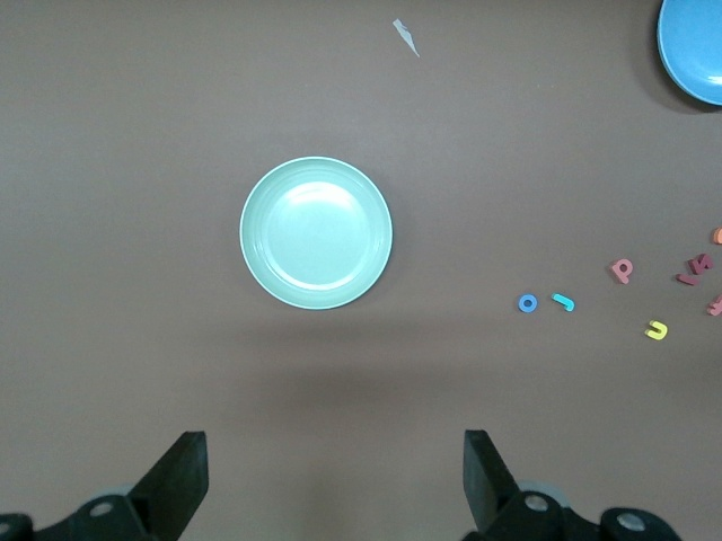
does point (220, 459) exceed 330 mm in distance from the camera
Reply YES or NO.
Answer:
YES
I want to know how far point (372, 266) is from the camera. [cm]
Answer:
57.9 cm
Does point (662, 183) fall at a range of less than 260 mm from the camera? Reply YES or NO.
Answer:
NO
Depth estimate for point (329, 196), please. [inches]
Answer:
22.8 in
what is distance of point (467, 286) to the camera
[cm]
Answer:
59.9 cm
